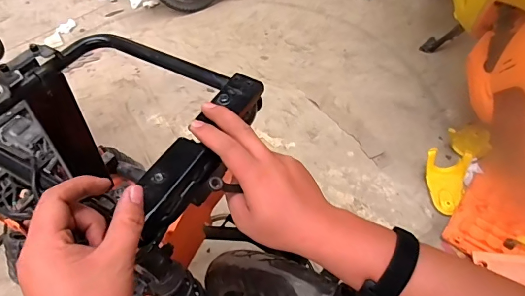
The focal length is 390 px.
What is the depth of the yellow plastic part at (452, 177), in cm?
105.7
